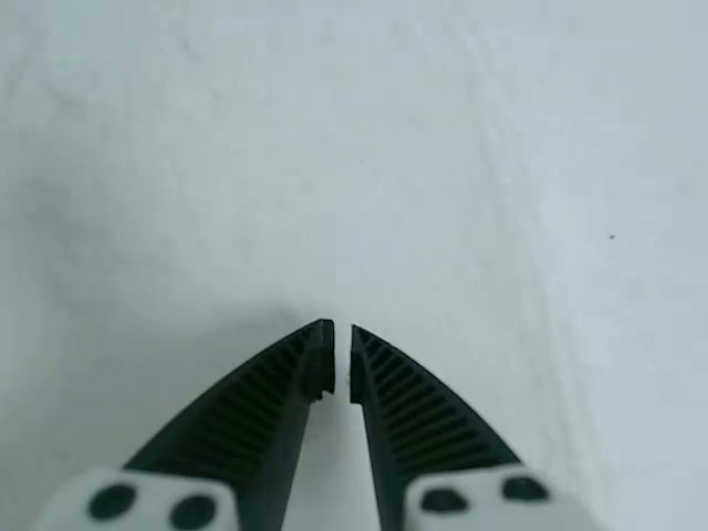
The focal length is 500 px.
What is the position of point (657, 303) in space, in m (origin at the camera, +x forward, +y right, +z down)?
(0.145, 0.089, 0.012)

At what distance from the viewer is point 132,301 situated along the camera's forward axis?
0.486 feet

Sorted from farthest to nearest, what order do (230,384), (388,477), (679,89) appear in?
(679,89), (230,384), (388,477)

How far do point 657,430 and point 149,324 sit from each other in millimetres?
151

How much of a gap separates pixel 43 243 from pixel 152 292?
3.5cm

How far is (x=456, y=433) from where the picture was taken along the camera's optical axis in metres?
0.093

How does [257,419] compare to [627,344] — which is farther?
[627,344]

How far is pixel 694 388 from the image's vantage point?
0.474 ft

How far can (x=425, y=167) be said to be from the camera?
0.149m

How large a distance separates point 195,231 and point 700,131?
0.496 feet

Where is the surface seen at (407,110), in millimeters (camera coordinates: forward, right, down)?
(150, 17, -45)

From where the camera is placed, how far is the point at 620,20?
144mm

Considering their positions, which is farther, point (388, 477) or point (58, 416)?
point (58, 416)

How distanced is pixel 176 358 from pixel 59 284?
4.1 cm

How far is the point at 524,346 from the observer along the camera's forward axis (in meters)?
0.146

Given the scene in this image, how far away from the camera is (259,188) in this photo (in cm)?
15.0

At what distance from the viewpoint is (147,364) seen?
0.483 feet

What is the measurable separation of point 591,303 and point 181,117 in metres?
0.132

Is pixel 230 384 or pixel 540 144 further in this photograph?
pixel 540 144

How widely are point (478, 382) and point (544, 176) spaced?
0.209 ft

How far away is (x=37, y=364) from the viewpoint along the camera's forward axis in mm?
146

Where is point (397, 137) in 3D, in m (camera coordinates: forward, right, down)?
(0.150, 0.014, -0.037)

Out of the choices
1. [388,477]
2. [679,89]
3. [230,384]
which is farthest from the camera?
[679,89]
